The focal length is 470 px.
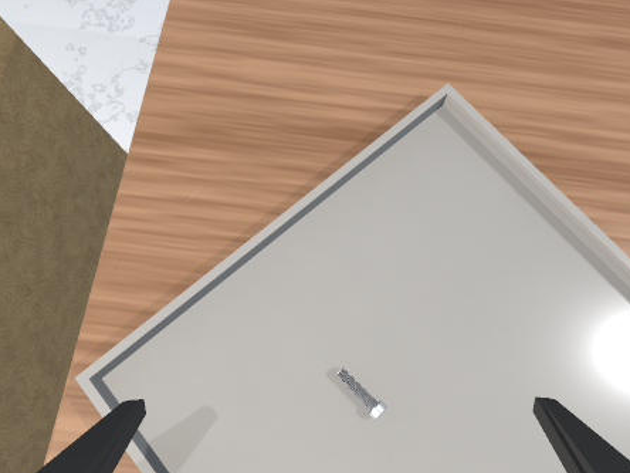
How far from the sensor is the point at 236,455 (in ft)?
0.658

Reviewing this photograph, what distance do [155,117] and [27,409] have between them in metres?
0.731

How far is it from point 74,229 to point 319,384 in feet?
2.519

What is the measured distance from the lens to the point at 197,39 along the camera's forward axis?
0.261 m

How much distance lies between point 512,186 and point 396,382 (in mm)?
111

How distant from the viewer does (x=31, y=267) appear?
751 mm

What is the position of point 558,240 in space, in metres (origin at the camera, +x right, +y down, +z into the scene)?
(0.118, 0.002, 0.221)

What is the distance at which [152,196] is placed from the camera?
0.237 m

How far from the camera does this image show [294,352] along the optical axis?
211 mm

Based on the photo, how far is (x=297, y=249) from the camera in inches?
8.82

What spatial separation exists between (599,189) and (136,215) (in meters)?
0.230

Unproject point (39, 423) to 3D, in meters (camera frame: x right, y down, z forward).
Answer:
(-0.452, 0.309, 0.819)

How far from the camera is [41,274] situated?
0.777m

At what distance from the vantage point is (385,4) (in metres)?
0.265
